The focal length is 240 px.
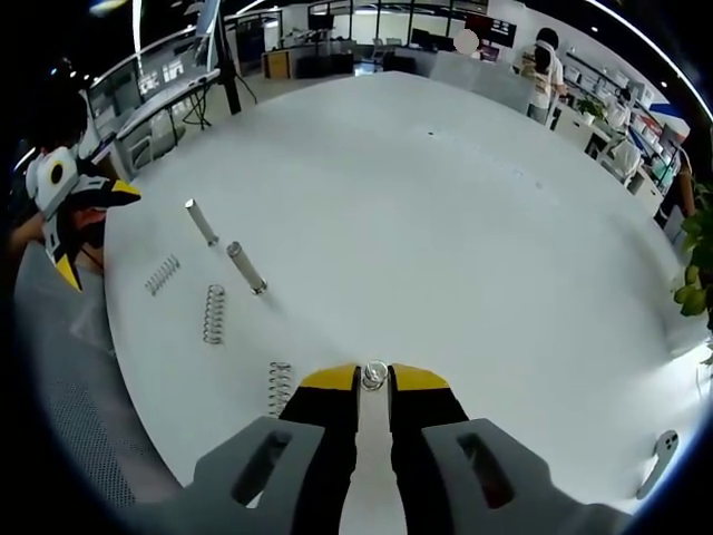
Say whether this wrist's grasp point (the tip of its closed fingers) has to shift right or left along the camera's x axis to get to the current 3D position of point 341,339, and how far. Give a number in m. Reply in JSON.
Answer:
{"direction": "left", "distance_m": 0.023}

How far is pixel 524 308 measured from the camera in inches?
7.46

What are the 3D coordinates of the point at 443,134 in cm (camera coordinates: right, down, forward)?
(15.2, -25.2, 39.3)

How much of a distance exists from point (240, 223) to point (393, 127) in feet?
1.076

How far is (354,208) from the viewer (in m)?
0.255

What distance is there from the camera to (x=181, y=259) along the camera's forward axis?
21.1 cm

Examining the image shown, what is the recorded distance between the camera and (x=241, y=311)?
18.2 centimetres

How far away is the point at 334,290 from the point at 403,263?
2.66 inches

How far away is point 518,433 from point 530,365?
0.062m

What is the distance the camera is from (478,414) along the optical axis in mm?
138

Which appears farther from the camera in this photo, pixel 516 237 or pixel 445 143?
pixel 445 143

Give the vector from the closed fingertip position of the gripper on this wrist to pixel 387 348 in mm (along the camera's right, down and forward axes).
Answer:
(12, 2, 45)

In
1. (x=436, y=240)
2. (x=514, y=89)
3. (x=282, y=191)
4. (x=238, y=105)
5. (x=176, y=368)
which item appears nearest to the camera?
(x=176, y=368)

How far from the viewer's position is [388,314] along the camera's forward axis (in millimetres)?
186

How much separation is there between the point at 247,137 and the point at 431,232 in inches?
15.64

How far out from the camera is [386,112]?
1.468 ft

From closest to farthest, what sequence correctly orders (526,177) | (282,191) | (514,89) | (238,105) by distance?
(282,191), (526,177), (238,105), (514,89)

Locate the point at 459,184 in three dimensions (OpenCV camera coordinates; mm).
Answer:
(129, -109, 294)

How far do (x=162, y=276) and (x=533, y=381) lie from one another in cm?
39.2

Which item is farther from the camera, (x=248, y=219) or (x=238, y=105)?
(x=238, y=105)

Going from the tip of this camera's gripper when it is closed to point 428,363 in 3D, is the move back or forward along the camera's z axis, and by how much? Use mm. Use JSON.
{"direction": "forward", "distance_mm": 38}

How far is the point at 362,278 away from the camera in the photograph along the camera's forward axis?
0.206 meters

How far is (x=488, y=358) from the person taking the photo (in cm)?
16.4

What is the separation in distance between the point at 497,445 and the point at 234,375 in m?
0.180

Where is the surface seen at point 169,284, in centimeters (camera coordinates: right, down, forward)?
(-21.3, 2.3, 19.2)

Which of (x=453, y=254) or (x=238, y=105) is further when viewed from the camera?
(x=238, y=105)

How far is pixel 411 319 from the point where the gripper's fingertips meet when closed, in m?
0.070
